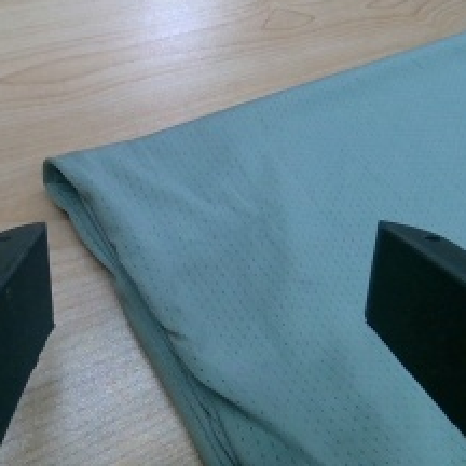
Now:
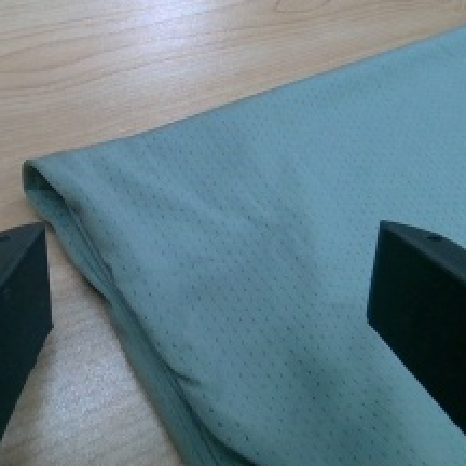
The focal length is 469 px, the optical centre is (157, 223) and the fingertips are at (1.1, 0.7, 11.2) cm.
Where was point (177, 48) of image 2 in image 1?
[176, 62]
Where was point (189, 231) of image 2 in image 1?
[181, 219]
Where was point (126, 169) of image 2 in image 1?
[129, 166]
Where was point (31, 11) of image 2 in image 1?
[48, 30]
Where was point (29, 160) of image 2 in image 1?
[48, 158]
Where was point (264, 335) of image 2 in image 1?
[242, 305]
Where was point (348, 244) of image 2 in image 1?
[318, 232]
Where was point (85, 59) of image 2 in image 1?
[95, 72]
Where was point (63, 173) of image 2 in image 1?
[77, 169]
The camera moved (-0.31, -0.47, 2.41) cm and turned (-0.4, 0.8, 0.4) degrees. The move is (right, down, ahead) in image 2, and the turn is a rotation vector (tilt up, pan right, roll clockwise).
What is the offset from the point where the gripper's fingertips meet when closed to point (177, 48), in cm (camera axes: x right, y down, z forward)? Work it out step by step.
Match in image 1: (176, 62)
Lens distortion: small
With the camera's turn undone = (176, 62) rotated by (0.4, -0.8, -0.4) degrees = (168, 58)
Disparity in y = 58 - 48 = 10 px
Pixels from centre = 58 - 223 = -165 px
Depth = (focal length × move down - pixels from centre × move ahead) / disparity = (469 × (-0.47) - (-165) × 2.41) / 10 = (-220.43 - (-397.65)) / 10 = 177.22 / 10 = 17.7 cm
Right of the camera = (x - centre x) × depth / focal length = (177 - 157) × 17.7 / 469 = 0.8 cm
Down from the camera = (y - centre y) × depth / focal length = (48 - 223) × 17.7 / 469 = -6.6 cm
From the fingertips = (right, down, depth) - fingertips = (0.8, -6.6, 17.7) - (1.1, 0.7, 11.2) = (-0.3, -7.3, 6.5) cm
Between the fingers? no
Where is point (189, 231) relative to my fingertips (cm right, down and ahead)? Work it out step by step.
Match in image 1: (181, 219)
Lens distortion: small
With the camera's turn undone = (181, 219) rotated by (0.4, -0.8, -0.4) degrees = (174, 216)
Disparity in x = 174 - 189 = -15 px
Pixels from centre = 174 - 157 = 17 px
Depth = (focal length × move right - pixels from centre × move ahead) / disparity = (469 × (-0.31) - 17 × 2.41) / (-15) = (-145.39 - 40.97) / (-15) = -186.36 / (-15) = 12.4 cm
Right of the camera = (x - centre x) × depth / focal length = (189 - 157) × 12.4 / 469 = 0.8 cm
Down from the camera = (y - centre y) × depth / focal length = (231 - 223) × 12.4 / 469 = 0.2 cm
From the fingertips = (right, down, depth) - fingertips = (0.8, 0.2, 12.4) - (1.1, 0.7, 11.2) = (-0.3, -0.5, 1.2) cm
Between the fingers? maybe
